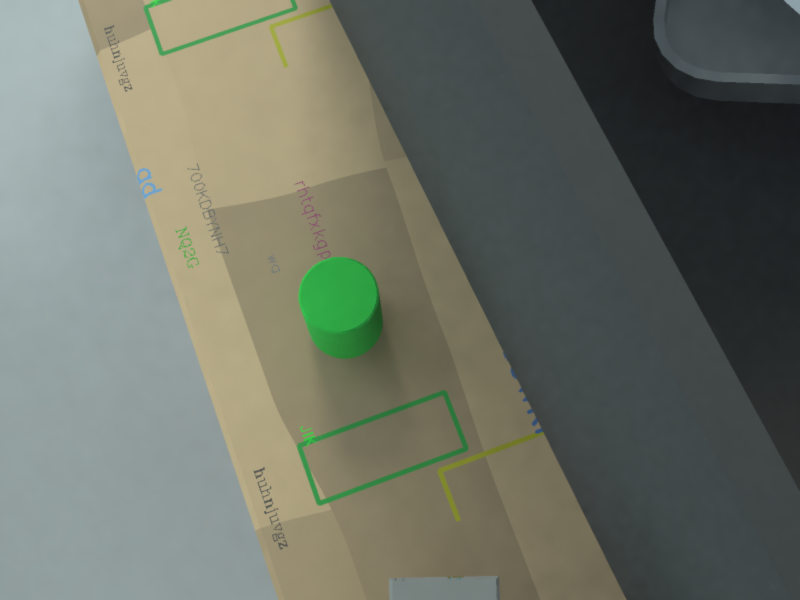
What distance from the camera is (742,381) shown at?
411 mm

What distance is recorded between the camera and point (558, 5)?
450 mm

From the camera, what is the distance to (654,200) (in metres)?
0.429

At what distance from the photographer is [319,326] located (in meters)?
0.389

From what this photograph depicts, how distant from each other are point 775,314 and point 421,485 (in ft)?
0.413

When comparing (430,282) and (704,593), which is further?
(430,282)

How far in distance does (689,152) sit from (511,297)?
106 mm

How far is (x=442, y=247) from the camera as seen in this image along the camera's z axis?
1.407 ft

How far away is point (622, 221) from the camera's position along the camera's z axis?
250 mm

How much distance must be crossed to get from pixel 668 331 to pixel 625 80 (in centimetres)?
21.4

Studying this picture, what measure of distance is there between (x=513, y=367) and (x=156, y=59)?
0.164 meters

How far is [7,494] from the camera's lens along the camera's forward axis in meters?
1.140

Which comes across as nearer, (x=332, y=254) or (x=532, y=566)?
(x=532, y=566)

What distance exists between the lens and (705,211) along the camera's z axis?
427 millimetres

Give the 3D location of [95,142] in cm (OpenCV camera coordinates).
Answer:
(-28.8, -14.9, 123.2)

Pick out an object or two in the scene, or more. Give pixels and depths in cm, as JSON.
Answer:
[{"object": "cylinder", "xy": [341, 307], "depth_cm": 39.0}]

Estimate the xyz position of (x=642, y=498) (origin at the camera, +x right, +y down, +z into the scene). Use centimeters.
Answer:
(5.8, 4.8, 31.2)

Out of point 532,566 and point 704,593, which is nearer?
point 704,593
